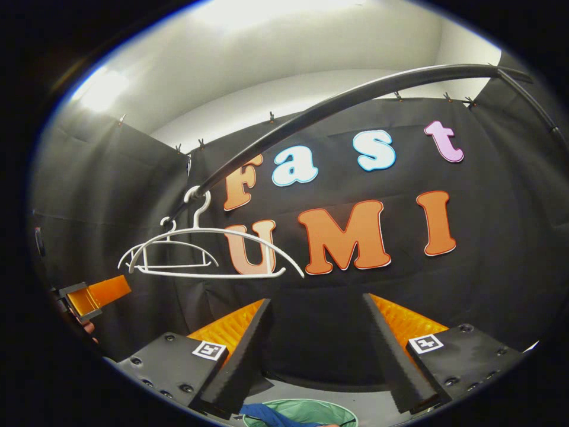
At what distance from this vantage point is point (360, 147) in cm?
79.9

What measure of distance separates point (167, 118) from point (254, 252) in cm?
269.3

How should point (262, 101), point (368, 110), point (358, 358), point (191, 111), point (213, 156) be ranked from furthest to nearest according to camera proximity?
point (191, 111), point (262, 101), point (213, 156), point (368, 110), point (358, 358)

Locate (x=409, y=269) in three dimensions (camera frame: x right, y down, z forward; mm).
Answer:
(498, 260, 617)

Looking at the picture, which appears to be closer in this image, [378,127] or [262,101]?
[378,127]

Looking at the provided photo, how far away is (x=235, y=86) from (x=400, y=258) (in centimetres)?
256.3

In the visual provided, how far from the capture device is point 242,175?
3.436 feet

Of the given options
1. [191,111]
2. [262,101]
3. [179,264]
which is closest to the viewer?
[179,264]

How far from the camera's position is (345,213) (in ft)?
2.541

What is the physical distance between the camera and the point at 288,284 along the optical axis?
32.70 inches

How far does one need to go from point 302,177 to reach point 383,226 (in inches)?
17.77

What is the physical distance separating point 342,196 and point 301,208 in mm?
192

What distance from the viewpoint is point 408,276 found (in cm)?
61.2

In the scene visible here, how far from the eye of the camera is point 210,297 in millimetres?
1030

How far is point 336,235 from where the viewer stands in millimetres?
772

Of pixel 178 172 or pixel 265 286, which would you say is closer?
pixel 265 286

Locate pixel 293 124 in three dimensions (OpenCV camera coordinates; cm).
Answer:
(0.7, -10.3, 17.6)

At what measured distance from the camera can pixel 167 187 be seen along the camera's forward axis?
1091 millimetres

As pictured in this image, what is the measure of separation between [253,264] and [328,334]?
0.544m

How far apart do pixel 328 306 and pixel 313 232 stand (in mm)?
386

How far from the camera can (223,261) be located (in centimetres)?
102.2

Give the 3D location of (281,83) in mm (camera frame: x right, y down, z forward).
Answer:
(-105, -1624, 1631)
